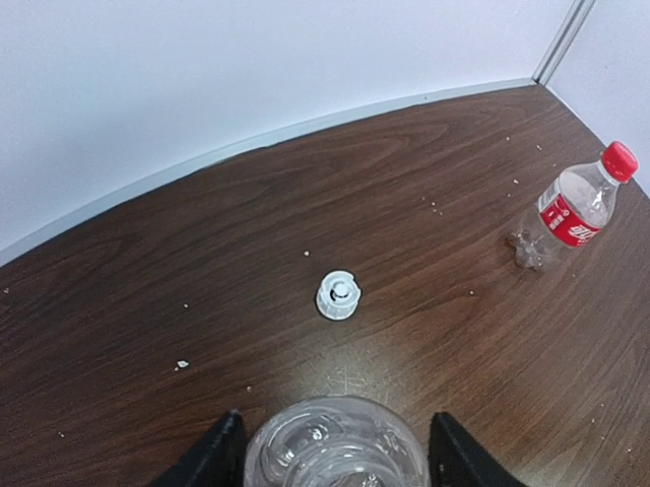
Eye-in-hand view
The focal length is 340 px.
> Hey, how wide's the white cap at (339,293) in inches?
1.2 in
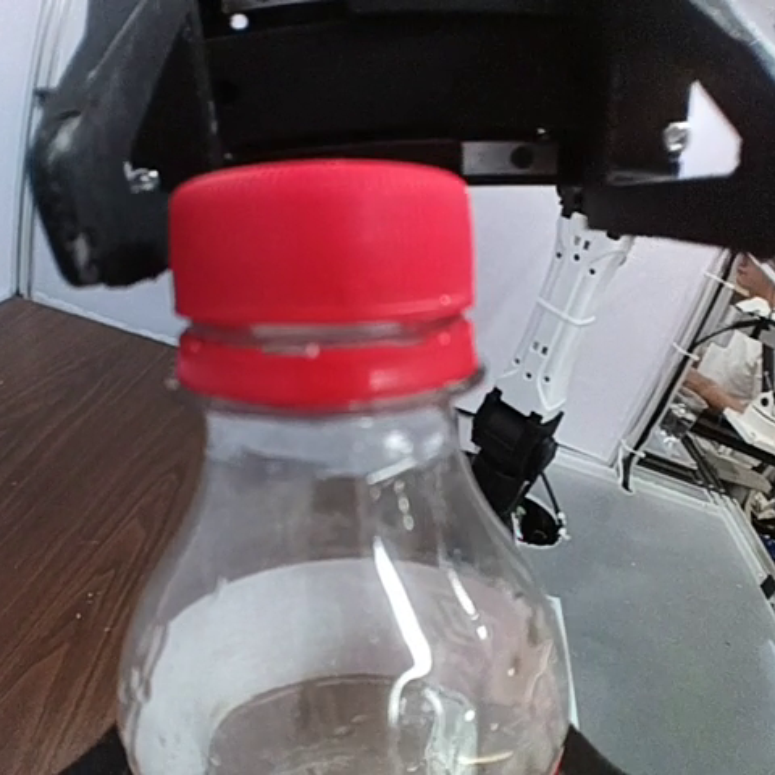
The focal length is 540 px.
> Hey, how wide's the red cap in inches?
1.3 in
